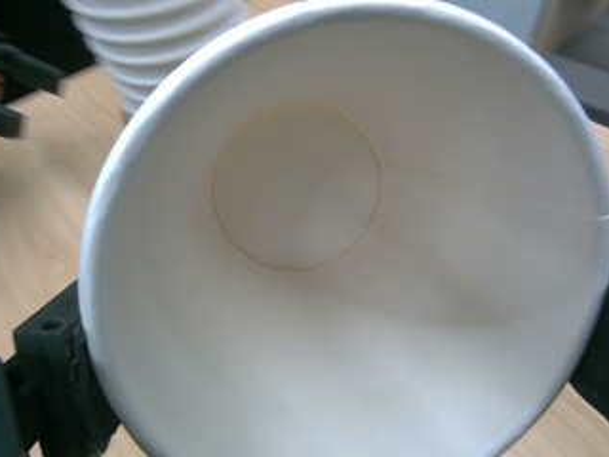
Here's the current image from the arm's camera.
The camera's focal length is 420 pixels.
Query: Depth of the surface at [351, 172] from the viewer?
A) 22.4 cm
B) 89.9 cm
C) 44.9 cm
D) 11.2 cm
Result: D)
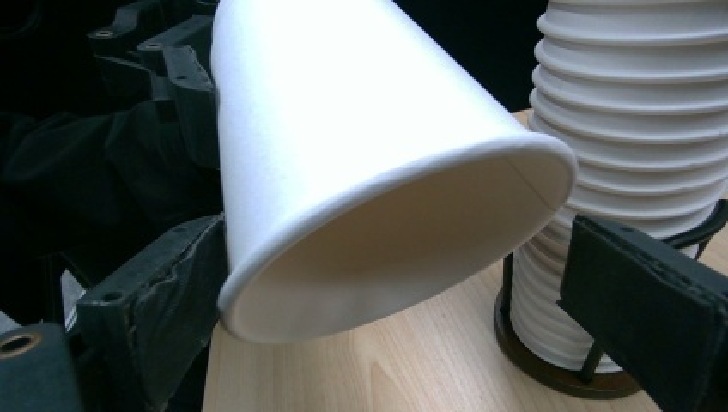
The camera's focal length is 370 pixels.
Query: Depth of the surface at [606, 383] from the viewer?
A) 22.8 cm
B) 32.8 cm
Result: A)
